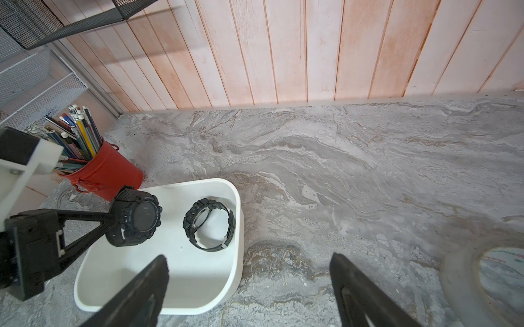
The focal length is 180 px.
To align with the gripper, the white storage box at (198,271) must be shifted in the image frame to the right.
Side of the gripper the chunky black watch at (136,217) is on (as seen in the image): left
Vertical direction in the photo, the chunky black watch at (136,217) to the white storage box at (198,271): down.
